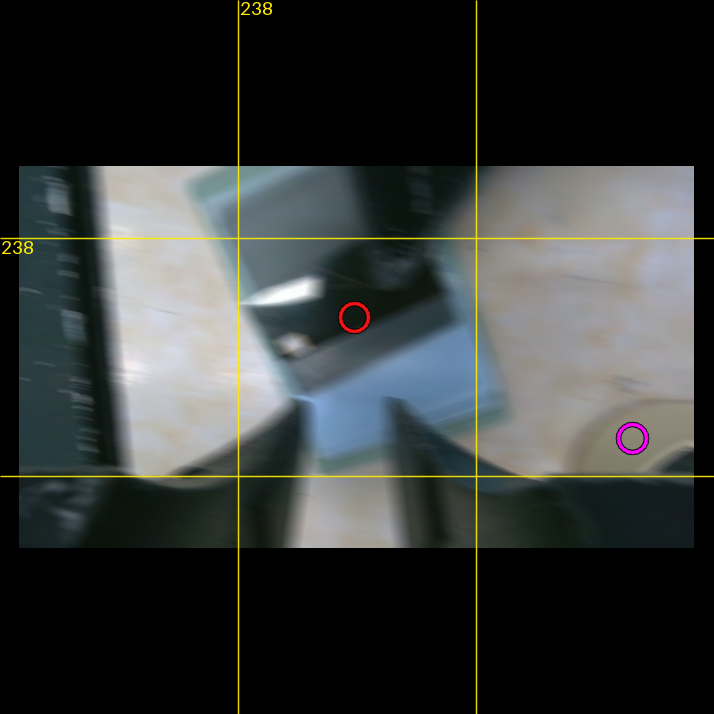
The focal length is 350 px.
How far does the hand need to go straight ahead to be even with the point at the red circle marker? 1.5 in
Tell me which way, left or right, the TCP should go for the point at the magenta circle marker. right
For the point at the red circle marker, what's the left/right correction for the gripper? 0.1 in right
